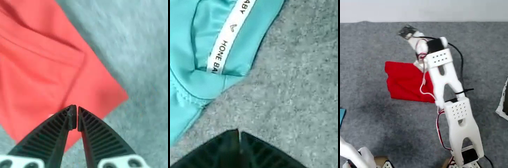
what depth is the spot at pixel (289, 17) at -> 9 inches.
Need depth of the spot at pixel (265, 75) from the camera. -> 9 inches.
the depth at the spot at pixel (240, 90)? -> 9 inches.
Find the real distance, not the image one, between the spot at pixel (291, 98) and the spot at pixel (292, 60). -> 1 inch.
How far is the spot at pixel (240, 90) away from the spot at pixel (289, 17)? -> 2 inches.
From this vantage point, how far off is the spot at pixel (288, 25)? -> 9 inches.
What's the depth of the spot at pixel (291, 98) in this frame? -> 9 inches.
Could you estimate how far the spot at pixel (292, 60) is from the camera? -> 9 inches.
